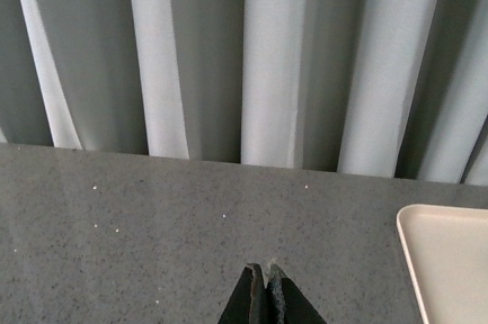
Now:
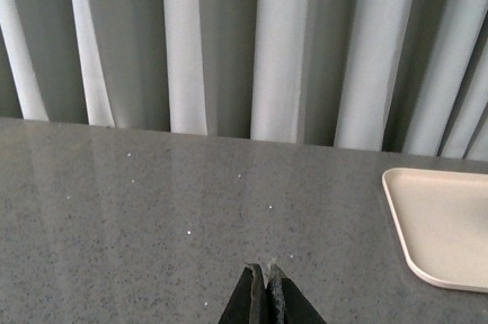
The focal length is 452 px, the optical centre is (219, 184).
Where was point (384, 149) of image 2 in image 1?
[398, 175]
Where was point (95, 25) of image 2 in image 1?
[48, 35]
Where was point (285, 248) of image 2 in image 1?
hidden
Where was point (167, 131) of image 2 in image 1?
[143, 154]
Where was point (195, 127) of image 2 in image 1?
[175, 150]
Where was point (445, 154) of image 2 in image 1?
[470, 181]
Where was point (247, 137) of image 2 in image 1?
[236, 162]
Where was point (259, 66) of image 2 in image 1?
[248, 81]
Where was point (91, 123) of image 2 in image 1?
[56, 145]
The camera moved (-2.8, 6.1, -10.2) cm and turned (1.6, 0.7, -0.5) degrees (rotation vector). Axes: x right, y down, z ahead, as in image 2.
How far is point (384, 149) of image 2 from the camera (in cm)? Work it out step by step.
In image 1: (398, 175)
Lens distortion: small
With the camera's turn undone = (398, 175) rotated by (-1.6, -0.7, 0.5) degrees = (392, 189)
Parallax in y = 189 - 149 = 40 px
Pixels from centre = 189 - 184 = 5 px
Depth = (focal length * move down - pixels from centre * move ahead) / parallax = (452 * 6.1 - 5 * (-10.2)) / 40 = (2757.2 - (-51)) / 40 = 2808.2 / 40 = 70.2 cm
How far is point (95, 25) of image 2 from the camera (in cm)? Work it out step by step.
In image 1: (48, 35)
Lens distortion: small
With the camera's turn undone = (48, 35) rotated by (-1.6, -0.7, 0.5) degrees = (44, 47)
Parallax in x = 44 - 95 = -51 px
Pixels from centre = 44 - 219 = -175 px
Depth = (focal length * move right - pixels from centre * move ahead) / parallax = (452 * (-2.8) - (-175) * (-10.2)) / (-51) = (-1265.6 - 1785) / (-51) = -3050.6 / (-51) = 59.8 cm
